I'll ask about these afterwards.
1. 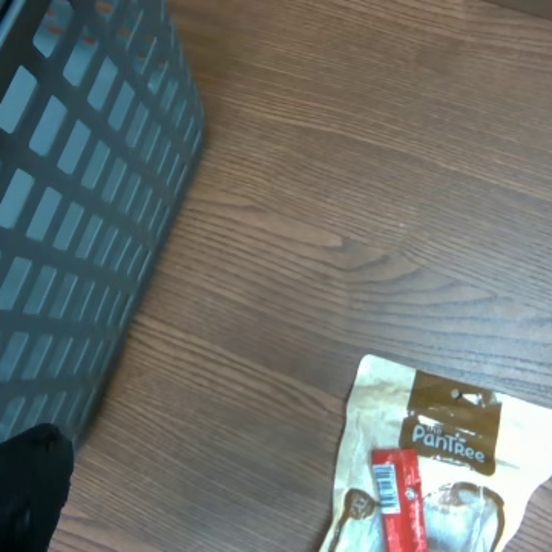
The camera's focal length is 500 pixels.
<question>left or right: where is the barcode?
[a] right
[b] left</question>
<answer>[a] right</answer>
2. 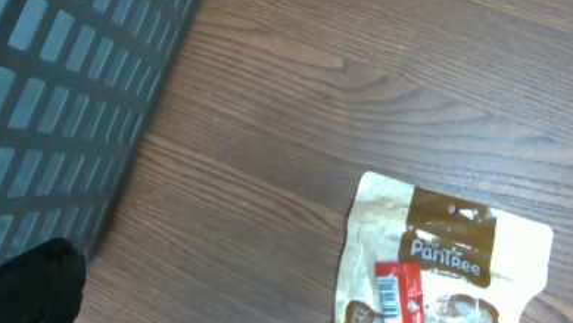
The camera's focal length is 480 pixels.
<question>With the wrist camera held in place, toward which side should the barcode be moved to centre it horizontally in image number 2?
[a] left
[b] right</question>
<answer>[a] left</answer>
